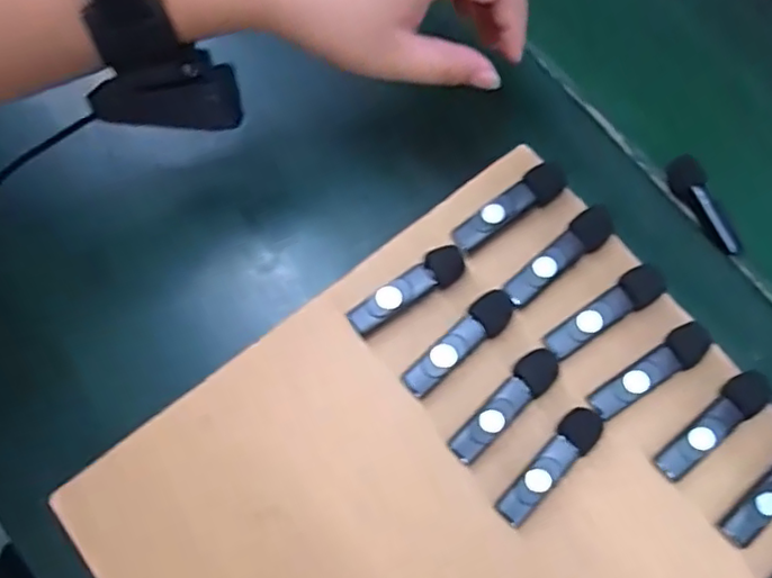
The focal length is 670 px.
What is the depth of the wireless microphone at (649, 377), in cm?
31.8
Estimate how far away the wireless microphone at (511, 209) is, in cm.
33.9
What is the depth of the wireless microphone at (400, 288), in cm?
32.8
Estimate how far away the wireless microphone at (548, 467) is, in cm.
30.9
